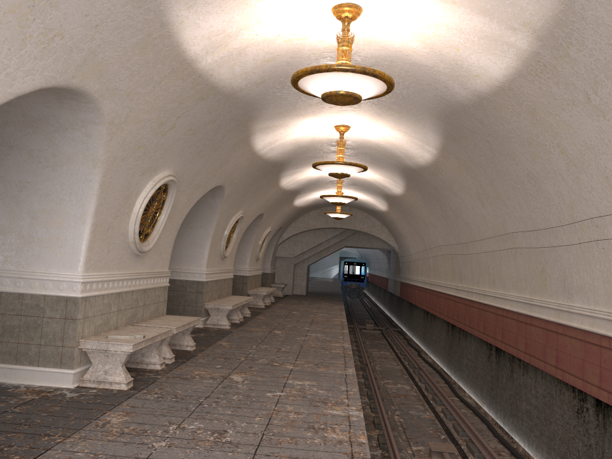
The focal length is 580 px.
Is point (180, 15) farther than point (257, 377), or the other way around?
point (257, 377)

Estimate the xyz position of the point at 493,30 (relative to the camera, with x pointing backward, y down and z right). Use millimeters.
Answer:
(-5228, -1795, 1692)

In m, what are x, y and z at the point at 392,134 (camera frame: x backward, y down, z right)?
(-10.30, -1.69, 1.54)

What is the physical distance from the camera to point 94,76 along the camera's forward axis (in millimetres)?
4890

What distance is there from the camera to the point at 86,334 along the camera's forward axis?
6.51 meters

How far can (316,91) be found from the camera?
18.2ft

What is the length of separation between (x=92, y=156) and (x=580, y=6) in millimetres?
4621

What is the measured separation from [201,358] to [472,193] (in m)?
5.28

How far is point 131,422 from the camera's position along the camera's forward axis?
16.8ft

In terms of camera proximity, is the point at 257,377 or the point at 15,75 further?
the point at 257,377

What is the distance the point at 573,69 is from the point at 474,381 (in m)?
8.23

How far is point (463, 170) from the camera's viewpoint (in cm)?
958

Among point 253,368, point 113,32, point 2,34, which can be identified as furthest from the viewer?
point 253,368

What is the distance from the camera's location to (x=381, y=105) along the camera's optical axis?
876 centimetres

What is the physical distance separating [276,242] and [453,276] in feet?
36.9

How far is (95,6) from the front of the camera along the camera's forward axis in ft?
13.7

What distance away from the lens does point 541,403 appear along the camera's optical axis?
8.02 meters

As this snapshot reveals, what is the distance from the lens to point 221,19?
212 inches

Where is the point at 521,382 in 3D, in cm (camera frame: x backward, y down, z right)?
(-891, 234, 329)

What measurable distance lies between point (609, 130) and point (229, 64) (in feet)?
12.7

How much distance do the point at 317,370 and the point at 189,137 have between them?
3698mm

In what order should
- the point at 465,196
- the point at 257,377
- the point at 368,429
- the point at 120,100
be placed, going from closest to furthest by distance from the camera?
1. the point at 120,100
2. the point at 257,377
3. the point at 368,429
4. the point at 465,196

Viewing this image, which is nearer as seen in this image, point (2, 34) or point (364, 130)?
point (2, 34)
